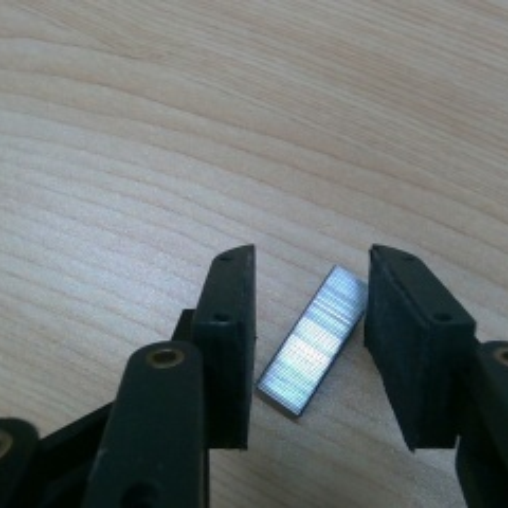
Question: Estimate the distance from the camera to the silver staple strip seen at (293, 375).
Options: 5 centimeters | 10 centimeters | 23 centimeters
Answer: 10 centimeters

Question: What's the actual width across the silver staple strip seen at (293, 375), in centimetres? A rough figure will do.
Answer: 1 centimeter.

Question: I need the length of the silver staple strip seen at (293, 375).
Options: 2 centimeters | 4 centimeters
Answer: 4 centimeters

